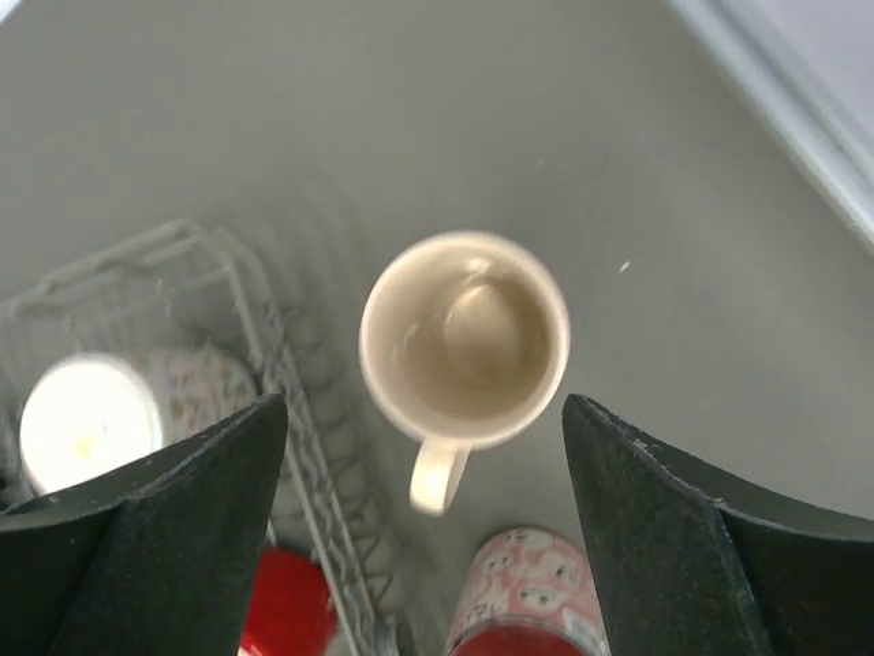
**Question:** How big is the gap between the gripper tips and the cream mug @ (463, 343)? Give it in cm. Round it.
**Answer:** Approximately 22 cm

